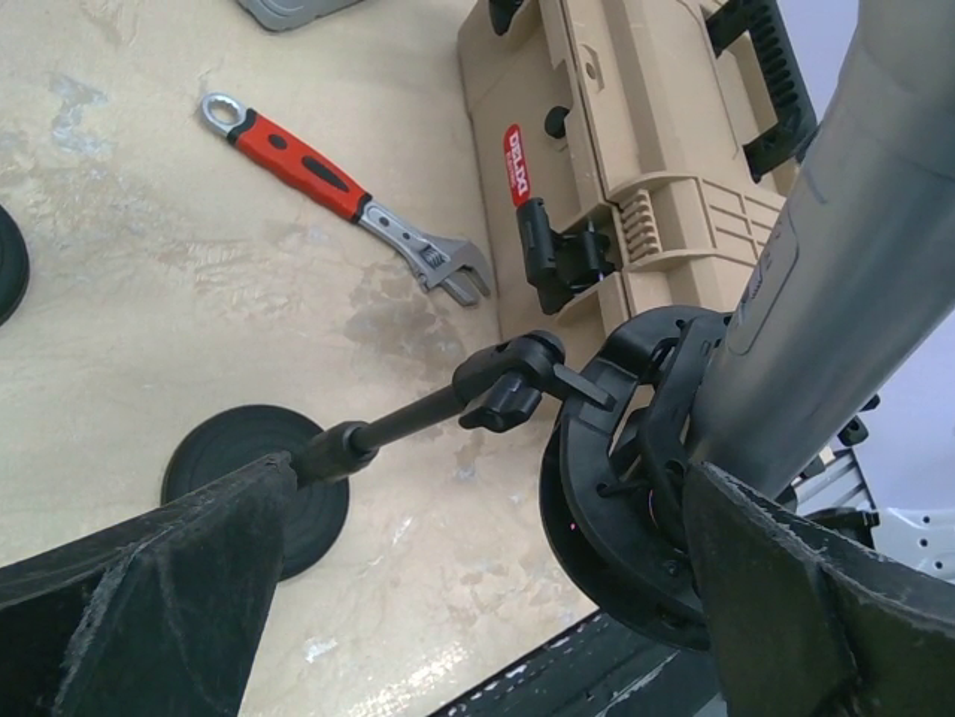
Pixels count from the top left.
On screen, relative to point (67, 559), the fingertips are higher.
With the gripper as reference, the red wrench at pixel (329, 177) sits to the left.
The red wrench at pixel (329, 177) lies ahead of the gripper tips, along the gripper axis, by 13.8in.
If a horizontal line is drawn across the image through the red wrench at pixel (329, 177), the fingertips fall below it.
